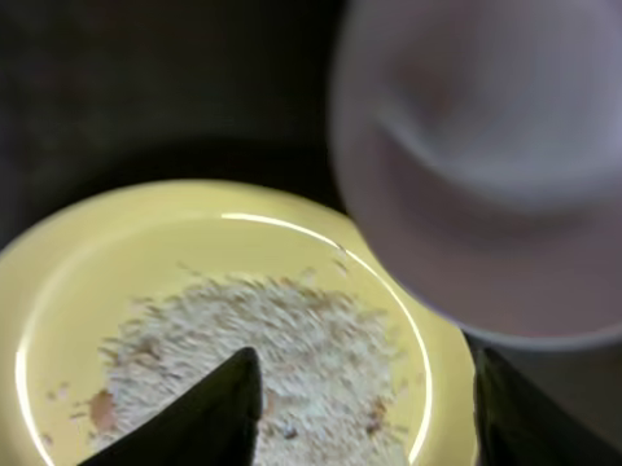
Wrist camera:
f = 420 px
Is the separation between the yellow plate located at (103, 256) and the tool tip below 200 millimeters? Yep.
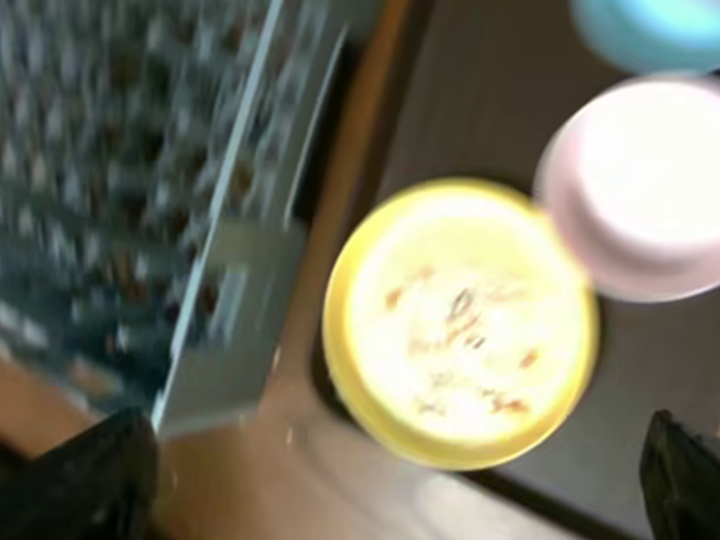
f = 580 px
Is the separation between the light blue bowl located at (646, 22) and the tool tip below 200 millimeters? Nope.
